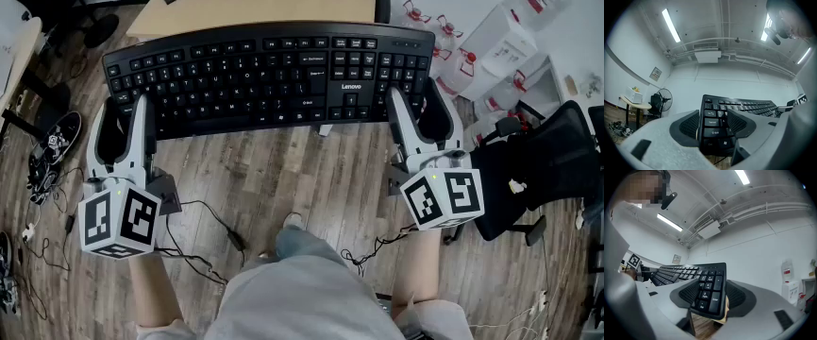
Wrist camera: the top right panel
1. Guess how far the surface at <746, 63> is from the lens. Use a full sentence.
The picture puts the surface at <746, 63> at a depth of 2.03m.
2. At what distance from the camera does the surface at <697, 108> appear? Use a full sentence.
The distance between the lens and the surface at <697, 108> is 1.48m.
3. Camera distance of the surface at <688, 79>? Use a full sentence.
From the look of it, the surface at <688, 79> is 1.98m from the camera.
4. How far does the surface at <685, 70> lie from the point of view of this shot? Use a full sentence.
From the look of it, the surface at <685, 70> is 2.25m from the camera.
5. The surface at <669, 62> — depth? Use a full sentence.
The camera depth at the surface at <669, 62> is 2.16m.
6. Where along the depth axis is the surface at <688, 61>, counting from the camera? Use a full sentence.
The picture puts the surface at <688, 61> at a depth of 2.30m.
